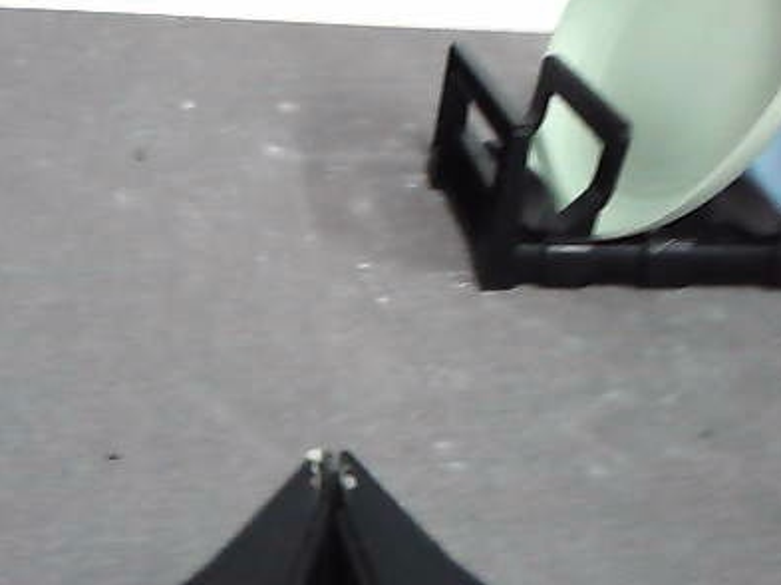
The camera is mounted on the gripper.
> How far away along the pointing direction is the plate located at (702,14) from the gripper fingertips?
34.8 centimeters along the approach axis.
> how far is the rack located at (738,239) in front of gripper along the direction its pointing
About 30.9 centimeters.
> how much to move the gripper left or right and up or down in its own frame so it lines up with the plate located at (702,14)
It's 18.1 centimeters to the right and 4.7 centimeters up.
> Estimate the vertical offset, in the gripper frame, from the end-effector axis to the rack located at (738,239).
The gripper's vertical error to the rack located at (738,239), expressed in its own frame, is 5.5 centimeters down.
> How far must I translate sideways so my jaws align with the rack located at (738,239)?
About 19.8 centimeters to the right, I think.
